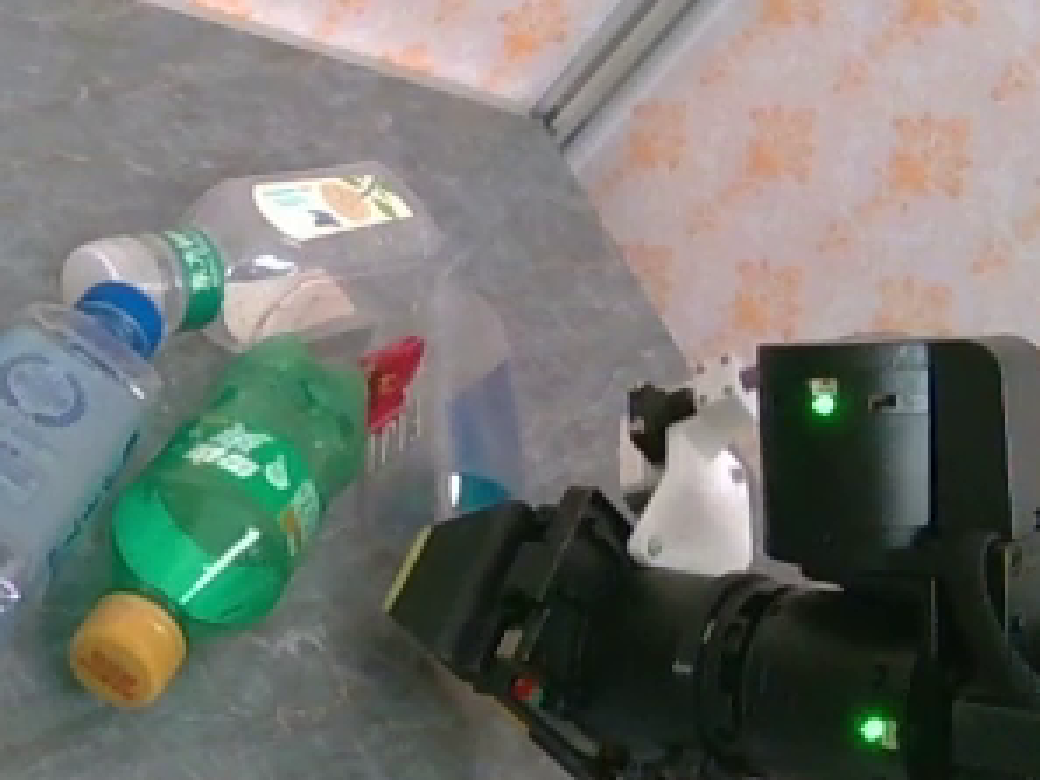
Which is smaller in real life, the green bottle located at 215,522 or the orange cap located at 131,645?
The orange cap.

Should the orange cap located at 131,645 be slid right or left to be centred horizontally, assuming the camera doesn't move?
Right.

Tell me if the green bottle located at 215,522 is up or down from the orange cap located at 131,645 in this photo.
Up.

